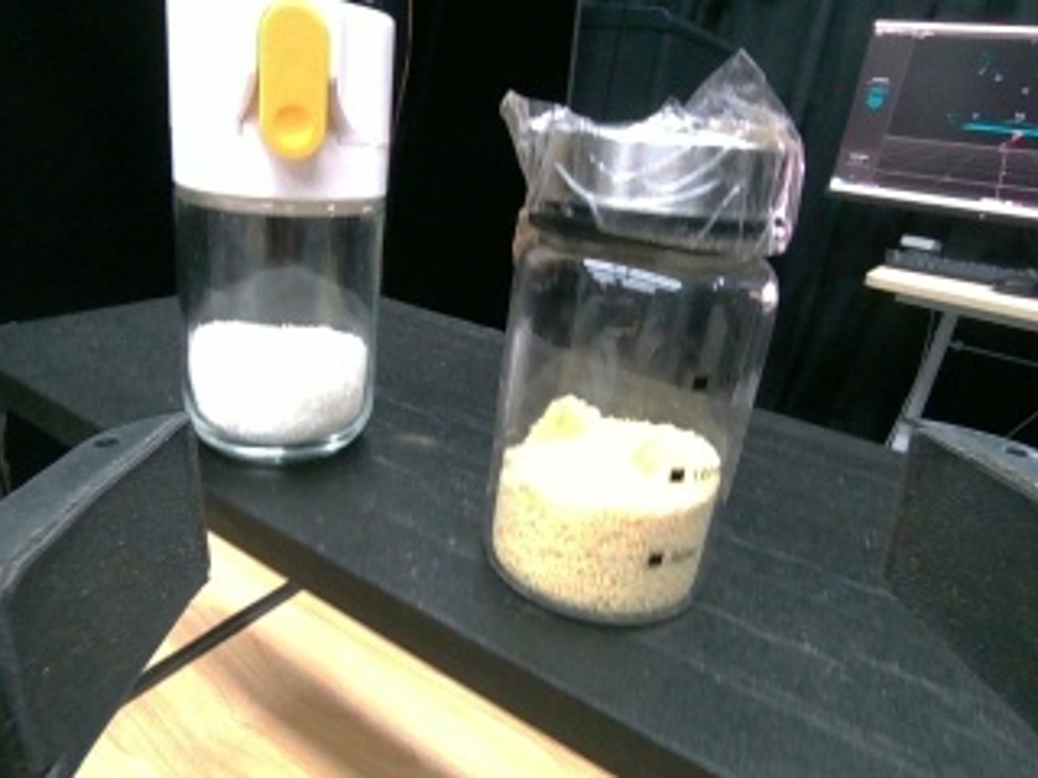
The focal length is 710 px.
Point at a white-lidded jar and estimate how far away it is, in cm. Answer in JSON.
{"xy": [280, 63], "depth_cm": 15.9}
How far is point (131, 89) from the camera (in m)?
1.099
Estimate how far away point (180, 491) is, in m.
0.086
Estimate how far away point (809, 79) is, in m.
1.805
